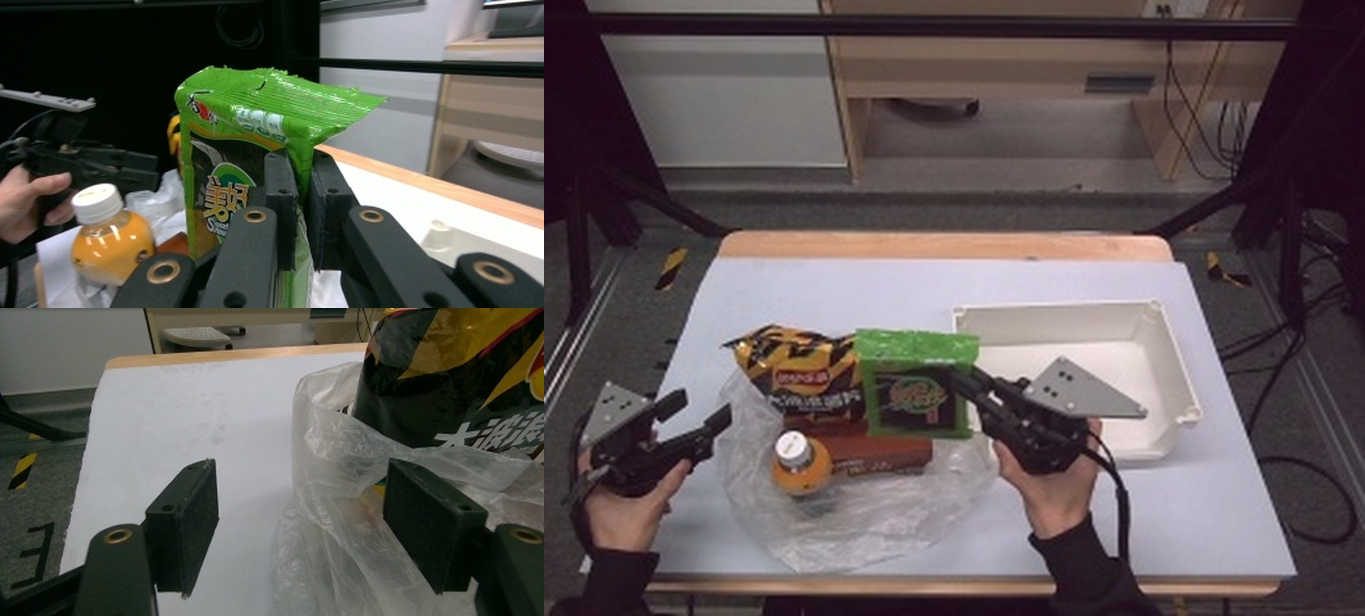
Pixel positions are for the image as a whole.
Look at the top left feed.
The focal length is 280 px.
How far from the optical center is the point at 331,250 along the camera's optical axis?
83 millimetres

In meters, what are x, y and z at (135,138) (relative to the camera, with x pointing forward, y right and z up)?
(1.186, -0.580, 0.067)

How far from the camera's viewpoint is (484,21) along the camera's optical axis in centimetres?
143.3

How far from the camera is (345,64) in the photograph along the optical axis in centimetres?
128.8

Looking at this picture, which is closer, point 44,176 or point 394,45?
point 44,176

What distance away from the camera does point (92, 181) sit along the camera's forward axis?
0.293 meters

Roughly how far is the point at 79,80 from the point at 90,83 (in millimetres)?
38

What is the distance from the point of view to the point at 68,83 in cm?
97.2

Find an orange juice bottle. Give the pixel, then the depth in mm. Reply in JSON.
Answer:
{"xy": [109, 237], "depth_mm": 206}

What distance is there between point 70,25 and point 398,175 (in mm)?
1121

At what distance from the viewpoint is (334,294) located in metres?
0.279

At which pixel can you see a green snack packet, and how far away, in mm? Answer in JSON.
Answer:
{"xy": [244, 128], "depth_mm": 125}

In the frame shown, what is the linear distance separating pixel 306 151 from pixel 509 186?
1.814 m

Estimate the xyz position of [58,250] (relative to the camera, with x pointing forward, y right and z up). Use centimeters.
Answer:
(39.1, -30.1, -13.7)

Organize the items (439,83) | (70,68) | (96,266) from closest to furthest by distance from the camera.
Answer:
(96,266)
(70,68)
(439,83)

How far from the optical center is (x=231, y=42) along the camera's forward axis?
4.609 ft

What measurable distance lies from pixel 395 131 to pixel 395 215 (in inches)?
48.14

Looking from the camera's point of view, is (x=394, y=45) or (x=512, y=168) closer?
(x=394, y=45)

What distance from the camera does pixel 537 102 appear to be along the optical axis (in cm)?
108.2
